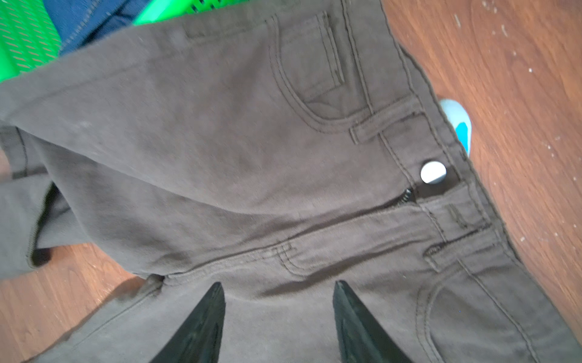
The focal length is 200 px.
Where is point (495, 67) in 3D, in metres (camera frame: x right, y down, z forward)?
(0.176, -0.087, 0.169)

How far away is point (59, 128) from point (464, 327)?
1.184 feet

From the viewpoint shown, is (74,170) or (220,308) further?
(74,170)

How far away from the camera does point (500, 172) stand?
0.171 metres

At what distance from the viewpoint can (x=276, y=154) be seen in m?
0.180

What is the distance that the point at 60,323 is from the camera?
0.935 feet

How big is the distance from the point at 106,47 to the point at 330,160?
0.636 ft

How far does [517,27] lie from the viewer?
16.5 cm

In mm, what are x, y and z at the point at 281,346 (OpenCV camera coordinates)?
(-2, 165, 215)

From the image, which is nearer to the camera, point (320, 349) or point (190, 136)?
point (190, 136)

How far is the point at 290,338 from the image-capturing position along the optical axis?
213mm

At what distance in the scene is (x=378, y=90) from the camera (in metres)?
0.165

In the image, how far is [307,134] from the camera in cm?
17.8

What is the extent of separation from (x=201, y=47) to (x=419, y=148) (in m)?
0.190

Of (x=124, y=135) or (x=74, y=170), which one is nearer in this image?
(x=124, y=135)

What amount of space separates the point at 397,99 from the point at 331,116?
0.170ft

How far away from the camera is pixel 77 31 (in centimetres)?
19.8

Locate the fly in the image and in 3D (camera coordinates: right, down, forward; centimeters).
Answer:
(315, 224), at (2.9, 3.9, 19.2)
